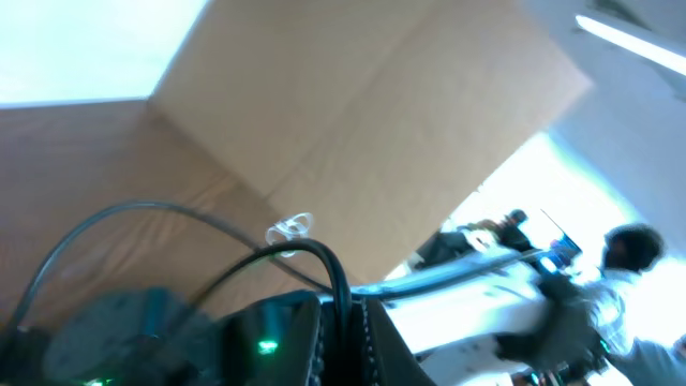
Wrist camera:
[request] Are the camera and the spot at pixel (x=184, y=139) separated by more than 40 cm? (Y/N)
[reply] Y
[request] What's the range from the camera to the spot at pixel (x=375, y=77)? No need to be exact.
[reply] 85 cm
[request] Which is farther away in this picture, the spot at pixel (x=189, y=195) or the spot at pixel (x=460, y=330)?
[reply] The spot at pixel (x=189, y=195)
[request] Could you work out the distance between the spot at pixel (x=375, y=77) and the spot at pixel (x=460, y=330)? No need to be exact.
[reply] 72 cm
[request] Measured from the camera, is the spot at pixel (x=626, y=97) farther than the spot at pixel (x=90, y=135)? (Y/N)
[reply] Y
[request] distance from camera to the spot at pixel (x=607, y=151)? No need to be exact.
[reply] 289 cm
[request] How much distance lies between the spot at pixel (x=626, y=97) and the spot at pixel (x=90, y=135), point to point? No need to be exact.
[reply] 345 cm
